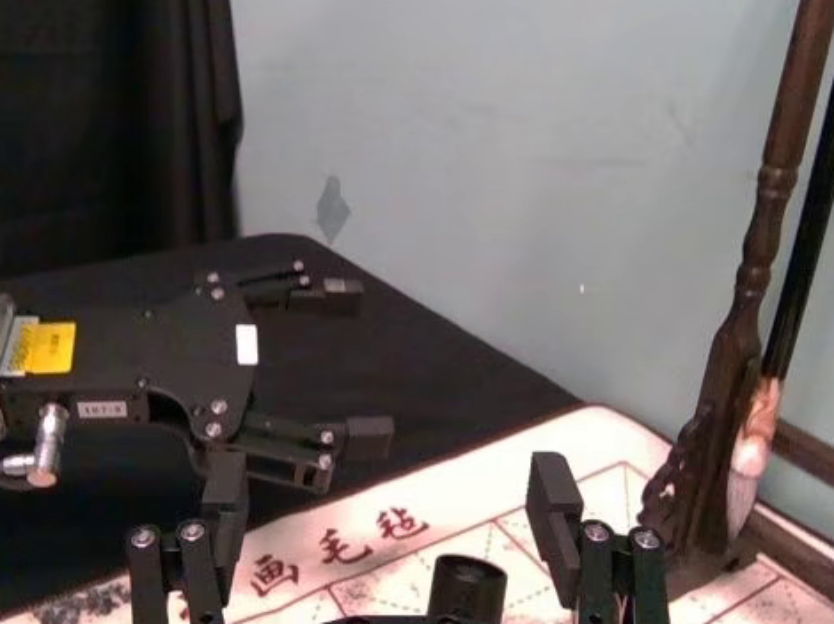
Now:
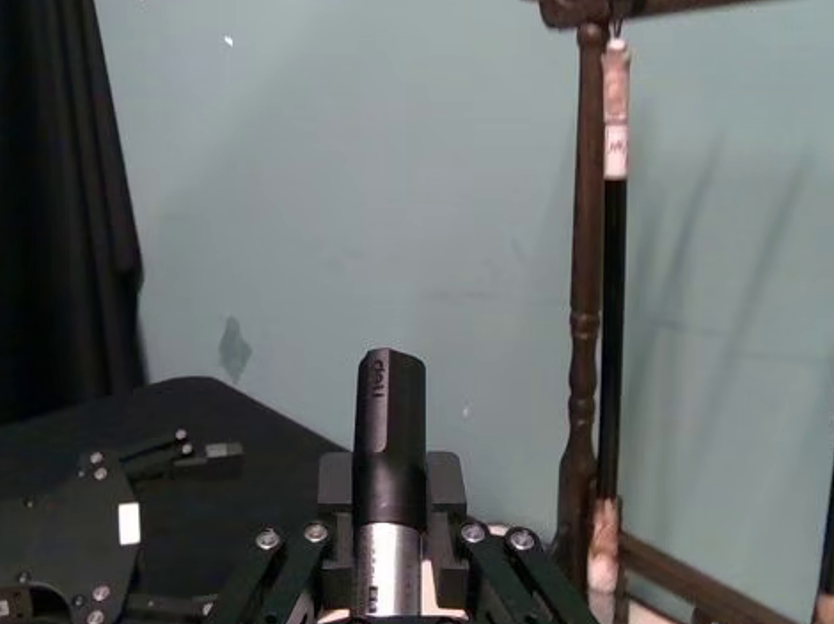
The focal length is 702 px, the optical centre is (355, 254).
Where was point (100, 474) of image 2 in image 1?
[217, 293]
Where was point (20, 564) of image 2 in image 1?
[139, 369]
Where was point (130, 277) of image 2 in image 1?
[230, 128]
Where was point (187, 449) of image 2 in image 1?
[304, 281]
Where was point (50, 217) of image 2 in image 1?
[154, 59]
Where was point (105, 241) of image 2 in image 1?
[207, 89]
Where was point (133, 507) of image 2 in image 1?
[251, 329]
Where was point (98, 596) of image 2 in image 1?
[216, 409]
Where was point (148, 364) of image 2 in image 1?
[241, 218]
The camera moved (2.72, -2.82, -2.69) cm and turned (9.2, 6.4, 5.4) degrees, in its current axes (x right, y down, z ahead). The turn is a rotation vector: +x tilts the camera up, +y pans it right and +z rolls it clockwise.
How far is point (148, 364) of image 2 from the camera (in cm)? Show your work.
In image 1: (241, 218)
Lens distortion: small
Corrected for the turn = (241, 218) rotated by (-9.2, -6.4, -5.4) degrees = (160, 347)
Disparity in y = 347 − 364 = -17 px
Pixels from centre = 347 − 254 = 93 px
Depth = (focal length × move down − pixels from centre × move ahead) ÷ disparity = (702 × (-2.82) − 93 × (-2.69)) ÷ (-17) = (-1979.64 − (-250.17)) ÷ (-17) = -1729.47 ÷ (-17) = 101.7 cm
